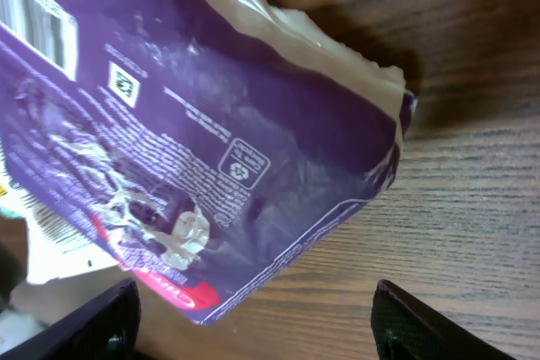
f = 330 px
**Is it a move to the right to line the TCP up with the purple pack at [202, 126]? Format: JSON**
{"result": false}

